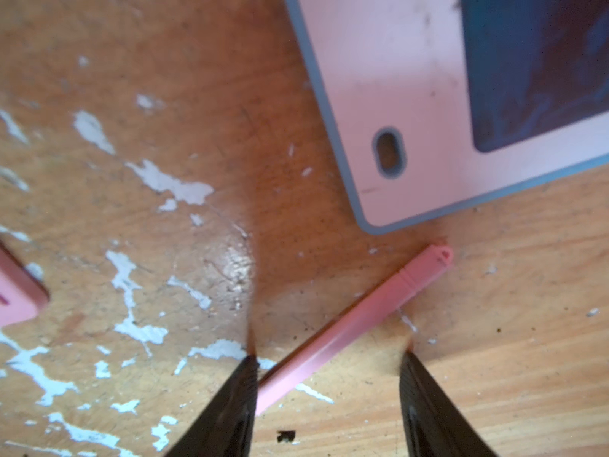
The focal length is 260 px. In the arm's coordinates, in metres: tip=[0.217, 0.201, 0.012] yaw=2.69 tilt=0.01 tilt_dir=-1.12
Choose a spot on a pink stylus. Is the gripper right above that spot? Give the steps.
Pink stylus: pixel (353, 325)
Where the gripper would land: (333, 369)
Gap right in the image ≈ 0.007 m
Gap up in the image ≈ 0.021 m
Image right, in the arm's axes = (cos(yaw), sin(yaw)) = (cos(2.69), sin(2.69)) = (-0.900, 0.436)
Image up, in the arm's axes = (-sin(yaw), cos(yaw)) = (-0.436, -0.900)
Move = gap right × image right + gap up × image up = 0.007 × (-0.900, 0.436) + 0.021 × (-0.436, -0.900) = (-0.015, -0.016) m
Target = tip + move = (0.217, 0.201) + (-0.015, -0.016) = (0.202, 0.185) m
Distance to move = √((-0.015)² + (-0.016)²) = 0.022 m
Lined up (within 0.02 m)? 0.022 ≥ 0.02, so no
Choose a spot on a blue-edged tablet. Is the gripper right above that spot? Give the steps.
Blue-edged tablet: pixel (408, 99)
Where the gripper would land: (333, 369)
Gap right in the image ≈ 0.015 m
Gap up in the image ≈ 0.085 m
Image right, in the arm's axes = (cos(yaw), sin(yaw)) = (cos(2.69), sin(2.69)) = (-0.900, 0.436)
Image up, in the arm's axes = (-sin(yaw), cos(yaw)) = (-0.436, -0.900)
Move = gap right × image right + gap up × image up = 0.015 × (-0.900, 0.436) + 0.085 × (-0.436, -0.900) = (-0.051, -0.070) m
Target = tip + move = (0.217, 0.201) + (-0.051, -0.070) = (0.166, 0.131) m
Distance to move = √((-0.051)² + (-0.070)²) = 0.087 m
Lined up (within 0.02 m)? 0.087 ≥ 0.02, so no
